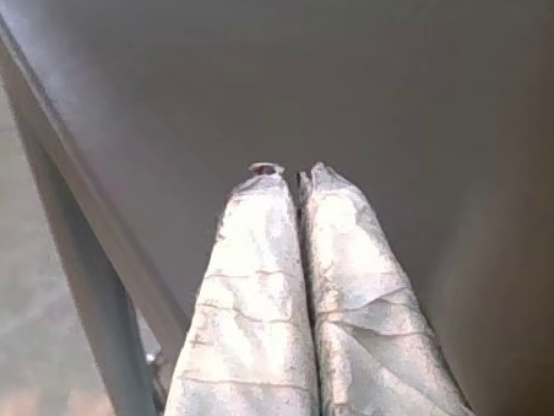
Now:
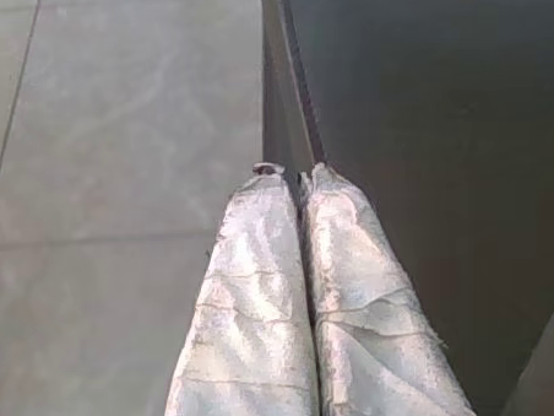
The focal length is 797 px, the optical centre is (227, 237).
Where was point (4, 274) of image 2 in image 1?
out of view
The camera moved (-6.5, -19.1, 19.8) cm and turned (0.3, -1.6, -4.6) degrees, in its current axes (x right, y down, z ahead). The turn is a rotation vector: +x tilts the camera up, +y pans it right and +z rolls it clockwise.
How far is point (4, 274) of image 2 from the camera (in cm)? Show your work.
Same point in image 1: out of view, so can't triangulate
Estimated depth: about 99.4 cm
